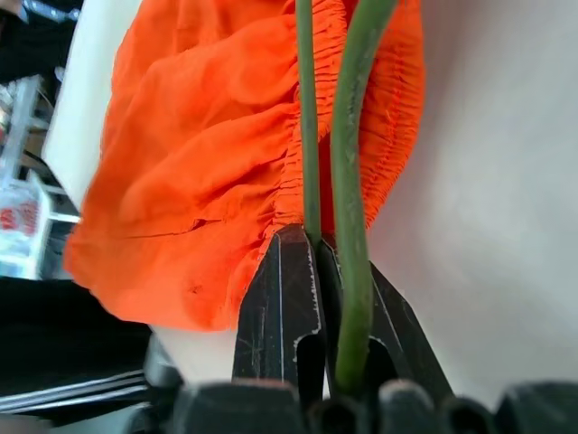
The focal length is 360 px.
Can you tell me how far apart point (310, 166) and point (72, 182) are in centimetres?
45.9

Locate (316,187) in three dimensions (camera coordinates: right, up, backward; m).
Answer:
(0.008, 0.007, -0.089)

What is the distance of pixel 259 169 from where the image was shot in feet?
0.410

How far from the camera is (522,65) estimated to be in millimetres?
102

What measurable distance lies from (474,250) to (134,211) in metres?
0.186

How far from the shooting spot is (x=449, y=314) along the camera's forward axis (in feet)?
0.360

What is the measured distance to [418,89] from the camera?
0.341 feet

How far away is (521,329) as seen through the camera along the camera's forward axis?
0.320 ft

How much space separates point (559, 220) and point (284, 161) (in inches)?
3.12

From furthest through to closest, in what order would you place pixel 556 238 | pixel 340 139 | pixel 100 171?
pixel 100 171 > pixel 556 238 > pixel 340 139

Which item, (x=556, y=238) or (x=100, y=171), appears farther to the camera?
(x=100, y=171)

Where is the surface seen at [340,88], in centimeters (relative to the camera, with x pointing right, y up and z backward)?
(1.0, 2.2, -6.1)

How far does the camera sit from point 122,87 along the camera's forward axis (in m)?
0.286

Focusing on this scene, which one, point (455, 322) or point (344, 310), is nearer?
point (344, 310)

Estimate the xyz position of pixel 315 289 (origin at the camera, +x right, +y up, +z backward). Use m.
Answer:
(0.006, -0.013, -0.064)

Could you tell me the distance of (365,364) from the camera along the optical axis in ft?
0.199

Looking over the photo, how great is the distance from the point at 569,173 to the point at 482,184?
0.021 m

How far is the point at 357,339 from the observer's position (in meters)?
0.060

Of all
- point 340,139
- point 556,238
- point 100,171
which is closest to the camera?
point 340,139

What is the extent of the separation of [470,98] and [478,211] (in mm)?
35

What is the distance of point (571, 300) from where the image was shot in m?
0.091

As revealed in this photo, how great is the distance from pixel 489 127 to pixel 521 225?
3.0 cm
